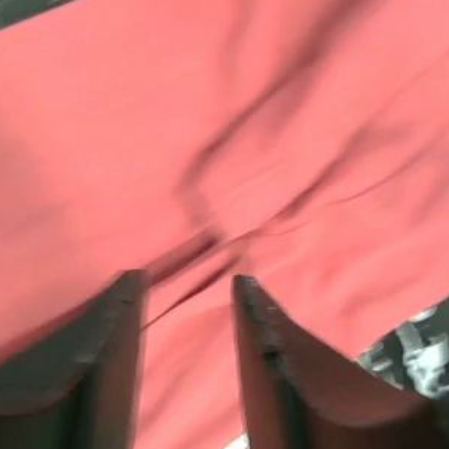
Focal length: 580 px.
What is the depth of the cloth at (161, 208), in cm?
29.8
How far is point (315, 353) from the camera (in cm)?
9.3
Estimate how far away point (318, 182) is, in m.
0.317
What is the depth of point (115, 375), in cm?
9.9
